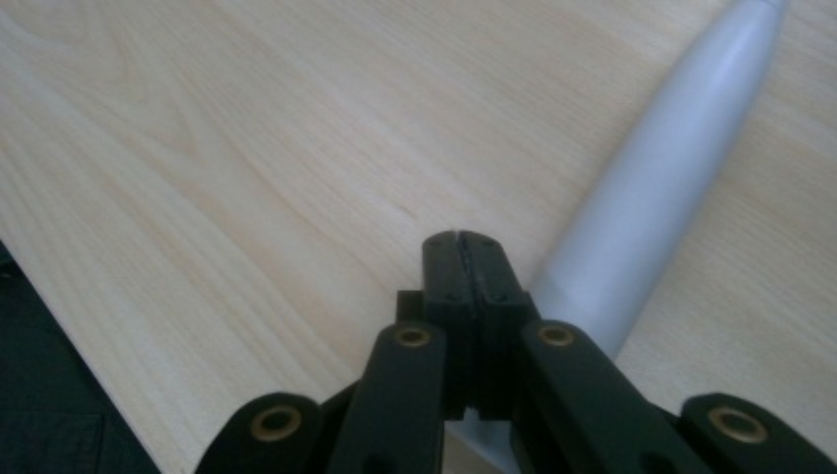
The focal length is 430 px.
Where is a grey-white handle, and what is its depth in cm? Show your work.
Position in the image: (662, 188)
Opposite edges: (626, 139), (709, 185)
Size in pixels = √((709 - 626)² + (185 - 139)²) = 95 px
True size ≈ 2.7 cm
Distance from the camera = focal length × true size / size in pixels = 430 × 2.7 / 95 = 12.2 cm
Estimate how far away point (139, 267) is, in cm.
13.3
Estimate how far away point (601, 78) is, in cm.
14.3
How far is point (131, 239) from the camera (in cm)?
13.7
